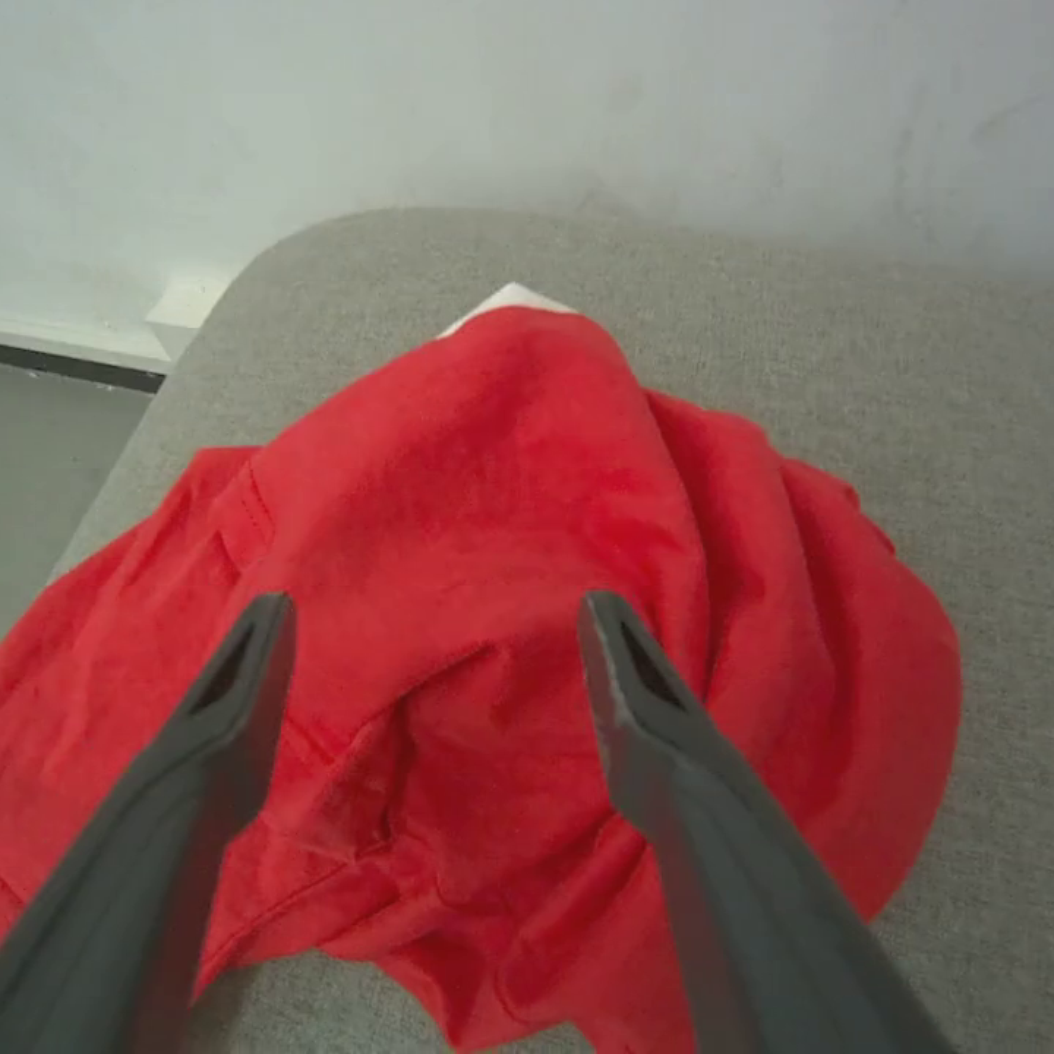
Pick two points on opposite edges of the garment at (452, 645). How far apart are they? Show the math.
Physical span: about 16.9 cm
Opposite edges: (392, 975), (515, 308)
Span in pixels = sqrt((515 - 392)^2 + (975 - 308)^2) = 678 px
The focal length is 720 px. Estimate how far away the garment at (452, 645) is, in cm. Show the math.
Depth = focal length * physical span / span in pixels = 720 * 16.9 / 678 = 17.9 cm
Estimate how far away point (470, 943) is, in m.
0.158
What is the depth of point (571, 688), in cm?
15.4
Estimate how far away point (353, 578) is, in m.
0.177
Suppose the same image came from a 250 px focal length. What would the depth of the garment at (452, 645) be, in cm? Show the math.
Depth = focal length * physical span / span in pixels = 250 * 16.9 / 678 = 6.2 cm
